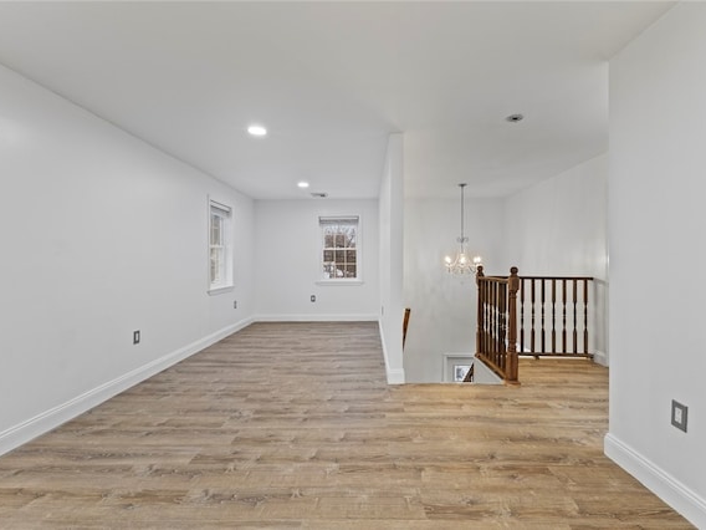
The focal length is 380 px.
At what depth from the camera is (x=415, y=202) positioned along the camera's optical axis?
7.49 metres

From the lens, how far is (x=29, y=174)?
7.95 ft

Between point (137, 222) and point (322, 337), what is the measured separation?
294cm

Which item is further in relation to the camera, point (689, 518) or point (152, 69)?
point (152, 69)

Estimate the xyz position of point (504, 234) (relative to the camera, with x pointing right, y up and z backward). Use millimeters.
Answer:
(2979, 598, -7374)

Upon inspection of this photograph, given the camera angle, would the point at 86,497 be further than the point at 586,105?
No

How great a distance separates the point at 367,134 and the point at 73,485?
125 inches

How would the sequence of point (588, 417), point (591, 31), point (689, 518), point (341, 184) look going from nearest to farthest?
point (689, 518), point (591, 31), point (588, 417), point (341, 184)

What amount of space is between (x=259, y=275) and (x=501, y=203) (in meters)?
4.90

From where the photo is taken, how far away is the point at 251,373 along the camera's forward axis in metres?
3.81

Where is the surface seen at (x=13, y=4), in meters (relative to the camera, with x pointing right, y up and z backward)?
(-1.52, 1.17, -1.73)

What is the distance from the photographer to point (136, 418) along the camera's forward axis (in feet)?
8.94

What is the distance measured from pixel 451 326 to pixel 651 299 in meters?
5.91

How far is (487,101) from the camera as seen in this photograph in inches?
108

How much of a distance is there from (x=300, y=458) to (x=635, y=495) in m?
1.67

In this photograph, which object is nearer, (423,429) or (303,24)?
(303,24)

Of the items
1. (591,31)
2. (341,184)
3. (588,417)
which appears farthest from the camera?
(341,184)

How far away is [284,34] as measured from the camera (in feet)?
6.30

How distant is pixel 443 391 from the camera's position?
3163 mm

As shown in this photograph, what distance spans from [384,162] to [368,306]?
3337mm

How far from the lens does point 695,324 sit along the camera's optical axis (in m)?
1.56

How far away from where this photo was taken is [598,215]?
4267 millimetres

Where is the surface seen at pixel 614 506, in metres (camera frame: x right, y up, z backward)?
(1.18, -1.09, -1.67)
